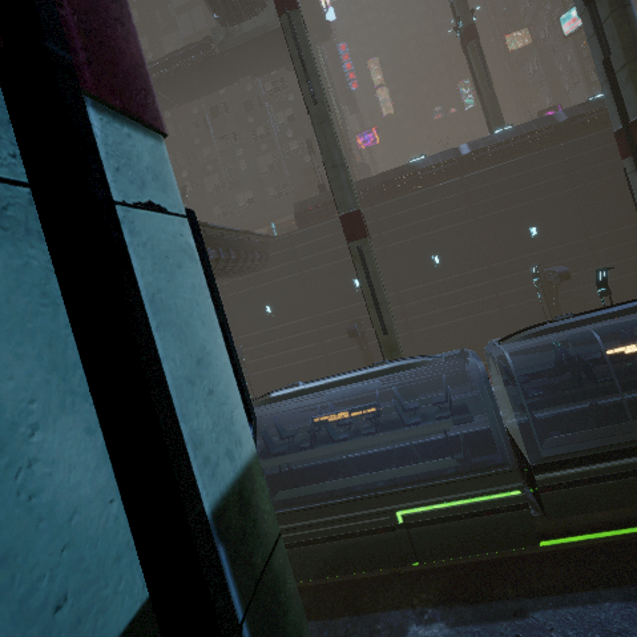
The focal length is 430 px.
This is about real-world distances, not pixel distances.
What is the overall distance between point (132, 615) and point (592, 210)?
102 ft

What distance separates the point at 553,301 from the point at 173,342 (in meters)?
28.5

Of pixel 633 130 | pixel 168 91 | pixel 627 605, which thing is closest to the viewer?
pixel 627 605

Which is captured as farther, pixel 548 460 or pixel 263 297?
pixel 263 297

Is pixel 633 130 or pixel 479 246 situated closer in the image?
pixel 633 130

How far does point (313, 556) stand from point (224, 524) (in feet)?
39.6

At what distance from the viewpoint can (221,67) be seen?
3105 centimetres

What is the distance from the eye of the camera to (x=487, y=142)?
26.8 metres

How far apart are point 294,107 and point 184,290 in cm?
4037

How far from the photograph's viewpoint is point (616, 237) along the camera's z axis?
2570 cm

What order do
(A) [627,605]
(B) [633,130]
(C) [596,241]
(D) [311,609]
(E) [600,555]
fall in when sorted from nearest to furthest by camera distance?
(A) [627,605] < (E) [600,555] < (D) [311,609] < (B) [633,130] < (C) [596,241]

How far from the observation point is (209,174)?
136 feet

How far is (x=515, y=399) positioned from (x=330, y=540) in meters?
6.60

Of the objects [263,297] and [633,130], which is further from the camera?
[263,297]

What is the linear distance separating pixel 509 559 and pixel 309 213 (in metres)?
22.7

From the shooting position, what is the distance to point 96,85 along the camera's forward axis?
1.91 m

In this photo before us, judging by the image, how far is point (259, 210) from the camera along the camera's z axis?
39596 millimetres

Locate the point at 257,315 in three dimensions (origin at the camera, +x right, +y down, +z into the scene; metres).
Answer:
(-4.45, -0.37, 30.93)

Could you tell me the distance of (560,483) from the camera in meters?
11.1

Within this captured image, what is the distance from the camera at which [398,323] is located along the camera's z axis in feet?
94.8

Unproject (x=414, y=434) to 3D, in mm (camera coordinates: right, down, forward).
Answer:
(2581, 3043, 11892)

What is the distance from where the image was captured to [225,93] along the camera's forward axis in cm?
3864

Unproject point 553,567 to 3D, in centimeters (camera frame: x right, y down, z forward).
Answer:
(629, 655, 1218)
